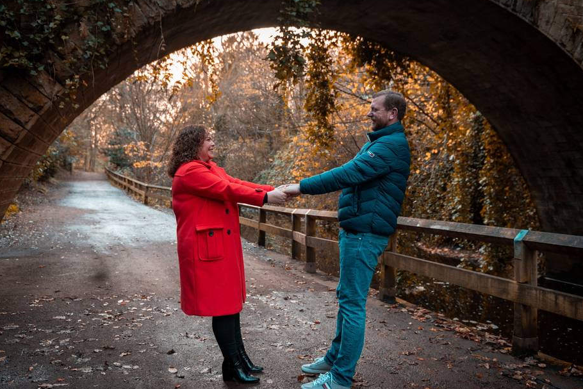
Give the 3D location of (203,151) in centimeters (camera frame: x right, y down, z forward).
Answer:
(-63, -31, 320)

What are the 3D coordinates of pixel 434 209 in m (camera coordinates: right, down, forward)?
(4.02, 0.43, 12.61)

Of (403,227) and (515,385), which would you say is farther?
(403,227)

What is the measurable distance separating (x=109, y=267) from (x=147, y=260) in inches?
31.2

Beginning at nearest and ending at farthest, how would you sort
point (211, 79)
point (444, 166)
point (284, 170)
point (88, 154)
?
point (211, 79) → point (444, 166) → point (284, 170) → point (88, 154)

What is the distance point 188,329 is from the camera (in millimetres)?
4516

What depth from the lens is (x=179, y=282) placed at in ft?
21.2

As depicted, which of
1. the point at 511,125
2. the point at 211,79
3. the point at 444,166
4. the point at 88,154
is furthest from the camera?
the point at 88,154

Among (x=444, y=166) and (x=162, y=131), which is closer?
(x=444, y=166)

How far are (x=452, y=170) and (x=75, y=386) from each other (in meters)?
11.3

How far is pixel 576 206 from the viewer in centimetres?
832

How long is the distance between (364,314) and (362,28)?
19.5ft

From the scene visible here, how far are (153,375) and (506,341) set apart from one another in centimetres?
328

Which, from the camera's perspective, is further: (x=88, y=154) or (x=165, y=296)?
(x=88, y=154)

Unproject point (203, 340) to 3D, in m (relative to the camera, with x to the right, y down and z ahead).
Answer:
(-0.82, 1.36, 4.19)

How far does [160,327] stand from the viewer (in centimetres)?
456

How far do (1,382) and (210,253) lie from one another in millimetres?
1819

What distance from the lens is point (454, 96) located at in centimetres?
966

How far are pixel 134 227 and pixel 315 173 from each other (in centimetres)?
560

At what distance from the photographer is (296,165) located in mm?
13307

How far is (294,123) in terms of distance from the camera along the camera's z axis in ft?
53.5

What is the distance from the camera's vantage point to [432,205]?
12653 millimetres

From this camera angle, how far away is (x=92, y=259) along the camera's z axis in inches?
313
